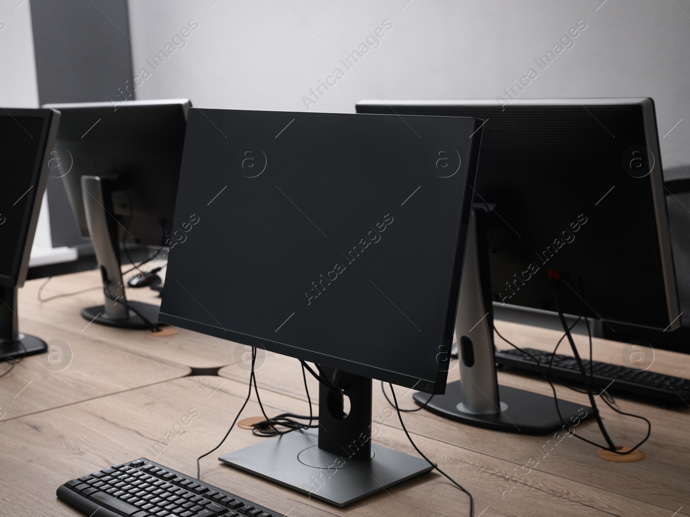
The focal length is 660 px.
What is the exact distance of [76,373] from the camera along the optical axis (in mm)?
1407

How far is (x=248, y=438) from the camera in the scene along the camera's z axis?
1.08 metres

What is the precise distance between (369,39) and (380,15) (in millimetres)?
110

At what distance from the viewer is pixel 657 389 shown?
1.25 m

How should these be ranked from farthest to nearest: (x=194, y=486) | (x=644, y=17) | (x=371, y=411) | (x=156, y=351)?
(x=644, y=17) > (x=156, y=351) > (x=371, y=411) > (x=194, y=486)

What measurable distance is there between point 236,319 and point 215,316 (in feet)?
0.14

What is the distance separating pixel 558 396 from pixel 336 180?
27.5 inches

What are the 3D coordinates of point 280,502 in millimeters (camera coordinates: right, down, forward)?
(-86, 323, 880)

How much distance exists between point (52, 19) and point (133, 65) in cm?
53

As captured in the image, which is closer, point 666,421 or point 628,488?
point 628,488

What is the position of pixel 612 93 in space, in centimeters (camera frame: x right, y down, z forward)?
(93, -57, 229)

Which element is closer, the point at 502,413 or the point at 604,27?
the point at 502,413

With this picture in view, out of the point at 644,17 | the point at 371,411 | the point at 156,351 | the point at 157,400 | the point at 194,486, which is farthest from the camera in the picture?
the point at 644,17

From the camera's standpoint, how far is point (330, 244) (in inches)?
35.0

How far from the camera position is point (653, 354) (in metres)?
1.56

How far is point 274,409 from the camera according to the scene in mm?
1199

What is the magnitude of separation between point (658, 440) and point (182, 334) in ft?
3.76

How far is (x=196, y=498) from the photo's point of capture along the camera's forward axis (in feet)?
2.76

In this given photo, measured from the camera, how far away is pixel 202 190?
3.40ft

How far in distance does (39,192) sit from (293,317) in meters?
0.78

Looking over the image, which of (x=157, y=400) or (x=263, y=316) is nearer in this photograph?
(x=263, y=316)

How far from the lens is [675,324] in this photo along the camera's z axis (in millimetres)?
1058

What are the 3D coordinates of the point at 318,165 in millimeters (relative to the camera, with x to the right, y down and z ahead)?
(-37, -128, 910)
